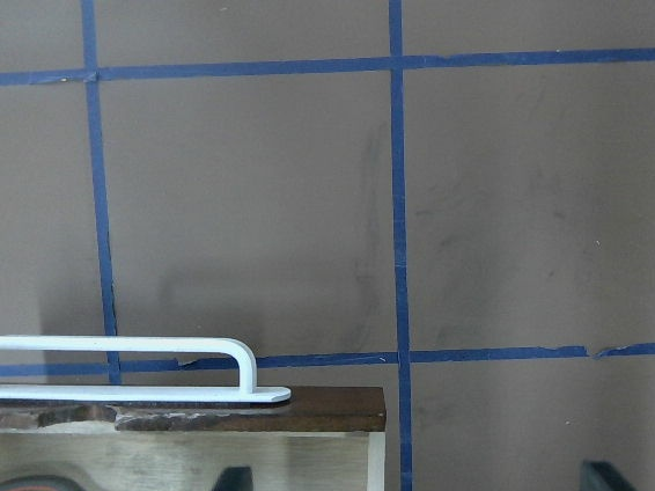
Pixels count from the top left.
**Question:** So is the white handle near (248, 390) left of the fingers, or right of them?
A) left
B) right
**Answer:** A) left

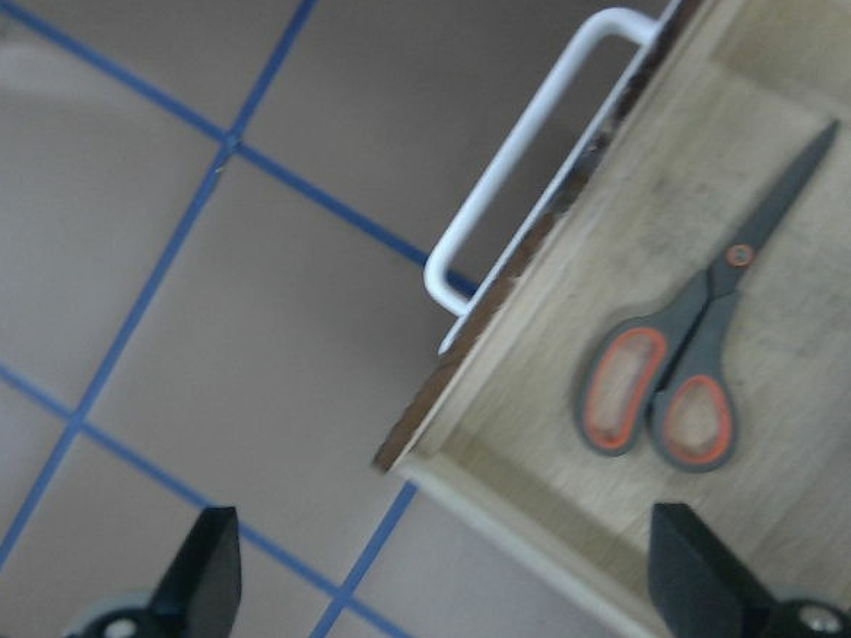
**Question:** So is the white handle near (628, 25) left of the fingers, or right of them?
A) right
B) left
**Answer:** A) right

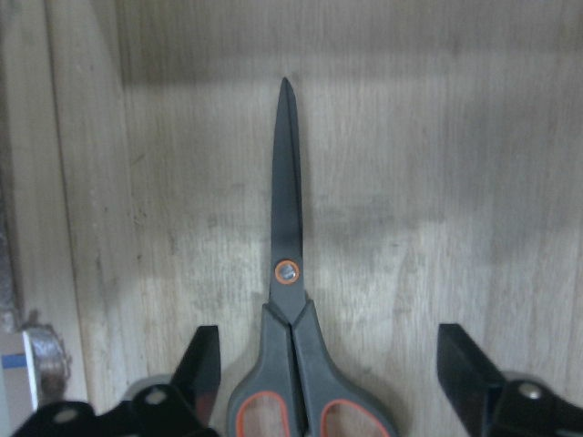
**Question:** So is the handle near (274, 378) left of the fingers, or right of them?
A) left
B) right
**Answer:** A) left

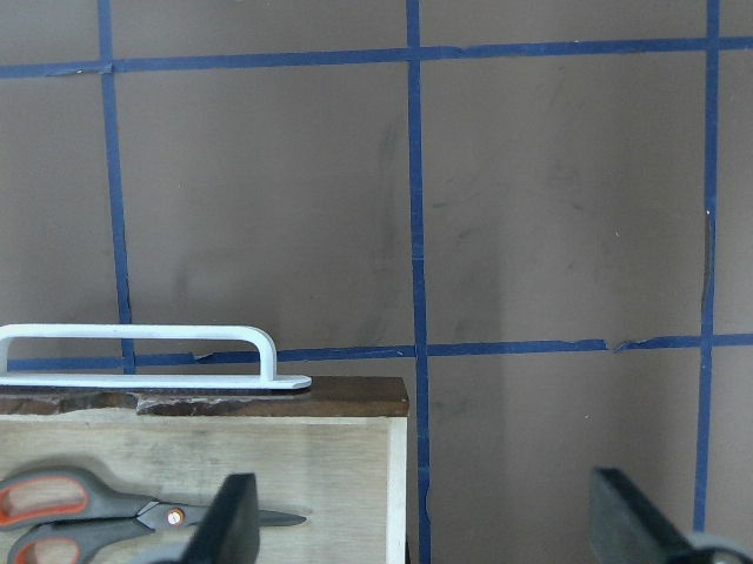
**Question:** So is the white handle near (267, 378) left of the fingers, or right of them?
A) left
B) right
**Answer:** A) left

